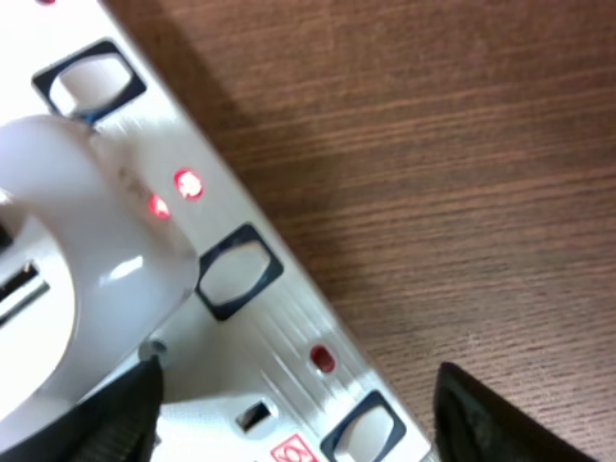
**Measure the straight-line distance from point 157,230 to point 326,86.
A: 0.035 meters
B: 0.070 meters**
B

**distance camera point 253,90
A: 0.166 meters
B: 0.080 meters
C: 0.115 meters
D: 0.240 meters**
C

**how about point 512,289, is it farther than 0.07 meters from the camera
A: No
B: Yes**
B

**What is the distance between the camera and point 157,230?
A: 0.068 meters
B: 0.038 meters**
A

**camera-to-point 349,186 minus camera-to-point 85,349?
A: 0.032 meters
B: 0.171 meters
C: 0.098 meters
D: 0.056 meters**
D

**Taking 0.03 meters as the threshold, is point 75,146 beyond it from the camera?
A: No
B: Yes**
B

